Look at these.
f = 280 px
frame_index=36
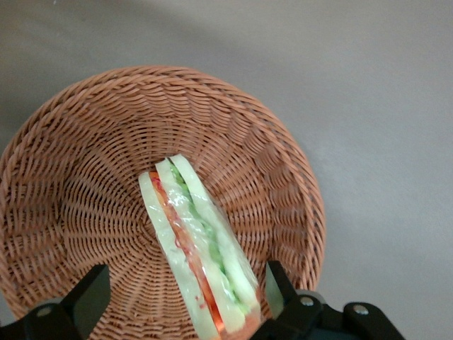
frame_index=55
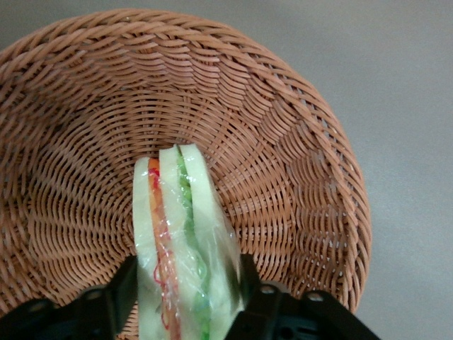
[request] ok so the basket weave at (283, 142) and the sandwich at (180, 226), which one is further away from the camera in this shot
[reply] That would be the basket weave.
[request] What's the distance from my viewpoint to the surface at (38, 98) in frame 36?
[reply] Close to 27.6 centimeters.
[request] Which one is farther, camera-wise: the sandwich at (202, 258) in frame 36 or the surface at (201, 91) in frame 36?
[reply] The more distant is the surface at (201, 91) in frame 36.
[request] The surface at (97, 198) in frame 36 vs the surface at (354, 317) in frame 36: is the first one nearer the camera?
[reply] No.
